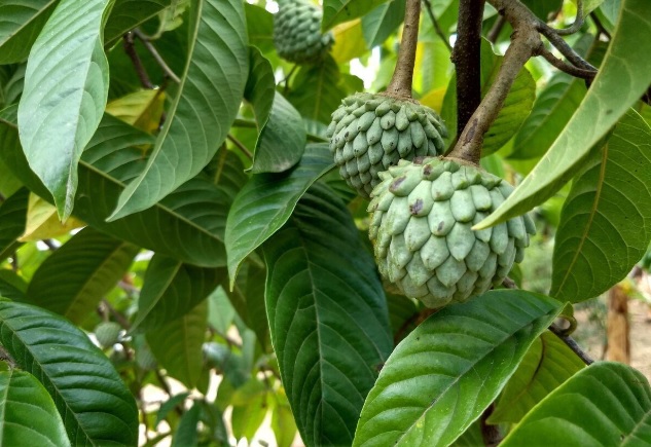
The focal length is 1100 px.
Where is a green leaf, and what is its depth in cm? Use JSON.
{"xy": [274, 201], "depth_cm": 68.6}
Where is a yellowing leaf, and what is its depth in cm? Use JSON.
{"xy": [45, 221], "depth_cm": 80.3}
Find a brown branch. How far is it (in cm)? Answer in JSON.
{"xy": [137, 61], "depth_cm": 87.8}
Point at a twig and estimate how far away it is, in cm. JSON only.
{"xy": [566, 66], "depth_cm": 61.0}
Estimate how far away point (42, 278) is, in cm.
90.7
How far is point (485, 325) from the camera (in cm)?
61.2
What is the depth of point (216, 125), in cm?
70.6
